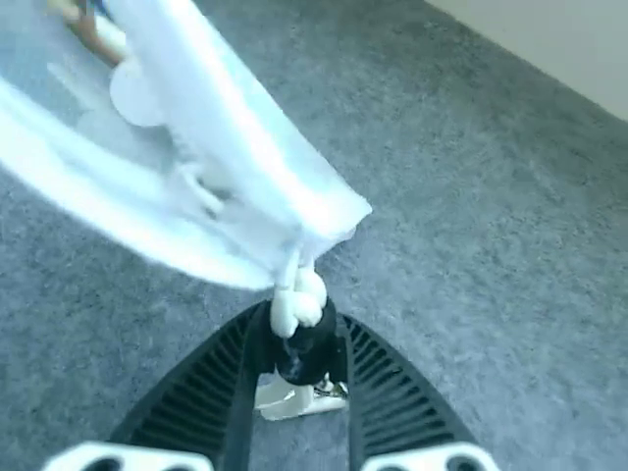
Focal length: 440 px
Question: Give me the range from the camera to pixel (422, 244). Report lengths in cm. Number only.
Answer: 26.4

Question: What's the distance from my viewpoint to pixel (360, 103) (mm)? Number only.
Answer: 323

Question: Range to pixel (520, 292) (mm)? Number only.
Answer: 256

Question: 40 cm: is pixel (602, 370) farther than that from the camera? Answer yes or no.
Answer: no

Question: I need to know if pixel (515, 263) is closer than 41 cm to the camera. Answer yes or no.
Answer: yes

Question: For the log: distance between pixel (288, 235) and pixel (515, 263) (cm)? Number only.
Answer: 19.8

